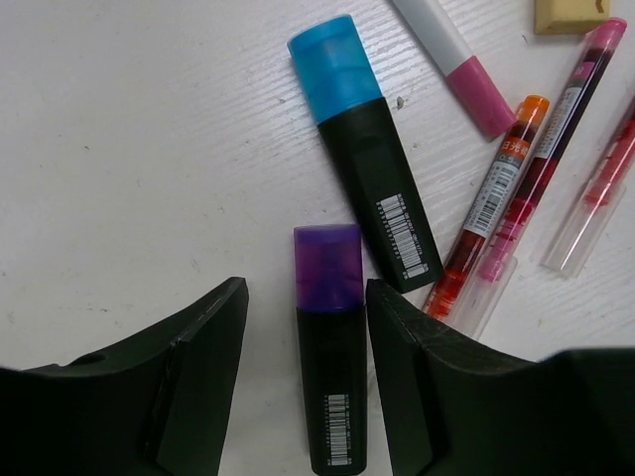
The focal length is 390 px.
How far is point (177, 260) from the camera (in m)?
0.161
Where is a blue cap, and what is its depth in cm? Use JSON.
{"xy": [337, 69], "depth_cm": 13.8}
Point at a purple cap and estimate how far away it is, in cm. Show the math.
Location: (329, 268)
Edges: (327, 226), (330, 311)
Span in pixels = sqrt((330 - 327)^2 + (311 - 226)^2) = 85 px
Physical span ≈ 3.2 cm
Depth = focal length * physical span / span in pixels = 390 * 3.2 / 85 = 14.7 cm
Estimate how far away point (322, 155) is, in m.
0.157
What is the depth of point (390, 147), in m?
0.143
